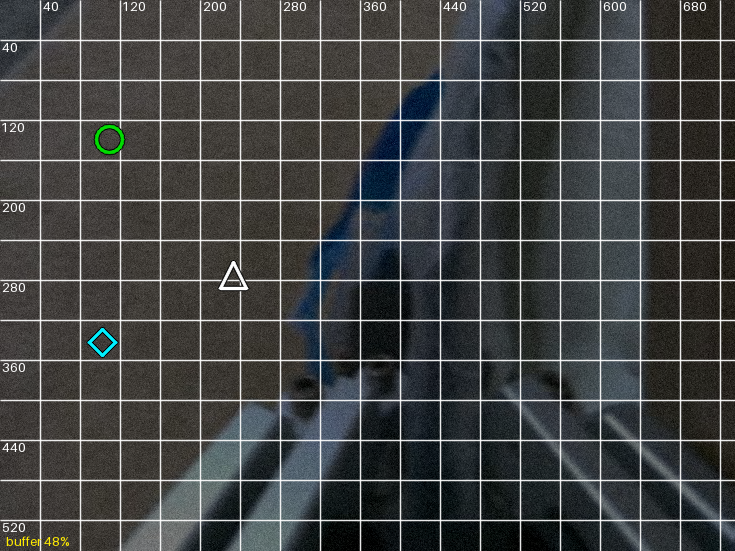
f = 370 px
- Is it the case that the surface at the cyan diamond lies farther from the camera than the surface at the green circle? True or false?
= False
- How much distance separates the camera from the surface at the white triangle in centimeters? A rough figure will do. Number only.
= 38
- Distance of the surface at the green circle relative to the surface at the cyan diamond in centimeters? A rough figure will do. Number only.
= 17
